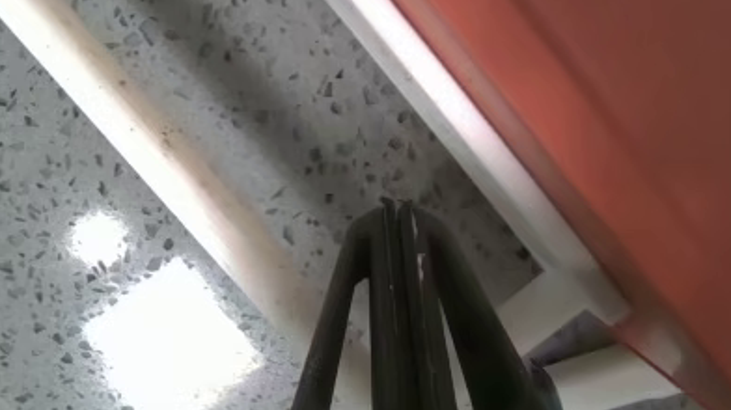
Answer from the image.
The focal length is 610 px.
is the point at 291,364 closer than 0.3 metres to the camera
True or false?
True.
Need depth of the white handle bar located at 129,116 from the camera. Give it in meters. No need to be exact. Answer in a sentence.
The camera's distance to the white handle bar located at 129,116 comes out to 0.11 metres.
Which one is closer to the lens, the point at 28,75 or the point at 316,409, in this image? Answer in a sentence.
For the point at 28,75 versus the point at 316,409, closer to the camera is the point at 316,409.
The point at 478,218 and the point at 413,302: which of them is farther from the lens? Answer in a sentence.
Depth comparison of the point at 478,218 and the point at 413,302: the farther is the point at 478,218.
